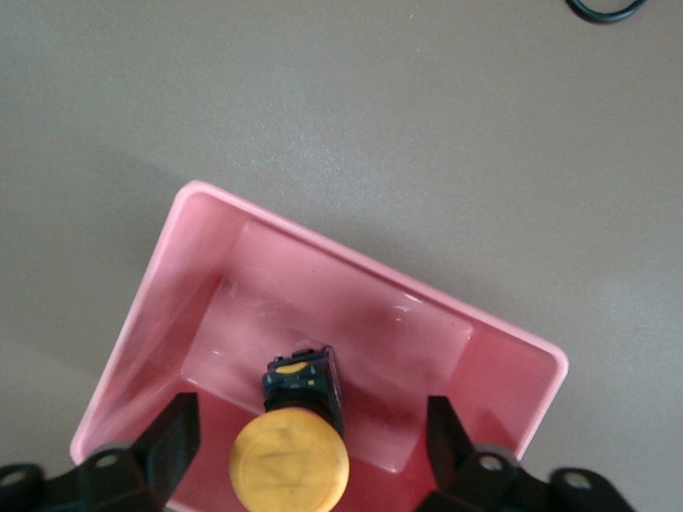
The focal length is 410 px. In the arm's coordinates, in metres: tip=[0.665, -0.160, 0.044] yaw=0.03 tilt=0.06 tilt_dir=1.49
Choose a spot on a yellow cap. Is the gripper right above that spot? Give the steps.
Yellow cap: at (290, 458)
Where the gripper would land: (317, 407)
Offset right in the image ≈ -0.007 m
Offset up in the image ≈ -0.002 m
Image right, in the arm's axes = (cos(yaw), sin(yaw)) = (cos(0.03), sin(0.03)) = (1.000, 0.030)
Image up, in the arm's axes = (-sin(yaw), cos(yaw)) = (-0.030, 1.000)
Move = offset right × image right + offset up × image up = -0.007 × (1.000, 0.030) + (-0.002) × (-0.030, 1.000) = (-0.007, -0.002) m
Target = tip + move = (0.665, -0.160) + (-0.007, -0.002) = (0.658, -0.162) m
Length of the move = √((-0.007)² + (-0.002)²) = 0.007 m
Lined up (within 0.02 m)? 0.007 < 0.02, so yes
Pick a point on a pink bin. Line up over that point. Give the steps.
Pink bin: at (242, 288)
Where the gripper would land: (317, 407)
Offset right in the image ≈ -0.039 m
Offset up in the image ≈ 0.043 m
Image right, in the arm's axes = (cos(yaw), sin(yaw)) = (cos(0.03), sin(0.03)) = (1.000, 0.030)
Image up, in the arm's axes = (-sin(yaw), cos(yaw)) = (-0.030, 1.000)
Move = offset right × image right + offset up × image up = -0.039 × (1.000, 0.030) + 0.043 × (-0.030, 1.000) = (-0.040, 0.042) m
Target = tip + move = (0.665, -0.160) + (-0.040, 0.042) = (0.625, -0.118) m
Length of the move = √((-0.040)² + 0.042²) = 0.058 m
Lined up before moving (within 0.02 m)? 0.058 ≥ 0.02, so no
